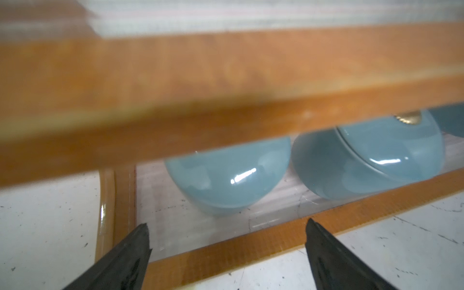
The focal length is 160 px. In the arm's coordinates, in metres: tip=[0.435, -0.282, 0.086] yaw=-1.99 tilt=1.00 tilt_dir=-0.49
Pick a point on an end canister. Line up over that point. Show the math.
End canister: pixel (226, 180)
Spot straight below the gripper: (222, 236)
Error right in the picture ≈ -0.004 m
Error up in the picture ≈ 0.019 m
Picture right, in the arm's axes = (cos(yaw), sin(yaw)) = (cos(-1.99), sin(-1.99)) = (-0.407, -0.913)
Picture up, in the arm's axes = (-sin(yaw), cos(yaw)) = (0.913, -0.407)
Move = error right · picture right + error up · picture up = -0.004 · (-0.407, -0.913) + 0.019 · (0.913, -0.407) = (0.019, -0.004) m
Goal = tip + move = (0.435, -0.282) + (0.019, -0.004) = (0.454, -0.286) m
Length of the move = √(0.019² + (-0.004)²) = 0.019 m
Lined up before the move (within 0.02 m)? 0.019 < 0.02, so yes
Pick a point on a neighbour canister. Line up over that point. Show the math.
Neighbour canister: pixel (364, 163)
Spot straight below the gripper: (222, 236)
Error right in the picture ≈ 0.082 m
Error up in the picture ≈ 0.033 m
Picture right, in the arm's axes = (cos(yaw), sin(yaw)) = (cos(-1.99), sin(-1.99)) = (-0.407, -0.913)
Picture up, in the arm's axes = (-sin(yaw), cos(yaw)) = (0.913, -0.407)
Move = error right · picture right + error up · picture up = 0.082 · (-0.407, -0.913) + 0.033 · (0.913, -0.407) = (-0.003, -0.088) m
Goal = tip + move = (0.435, -0.282) + (-0.003, -0.088) = (0.432, -0.370) m
Length of the move = √((-0.003)² + (-0.088)²) = 0.088 m
Lined up before the move (within 0.02 m)? 0.088 ≥ 0.02, so no
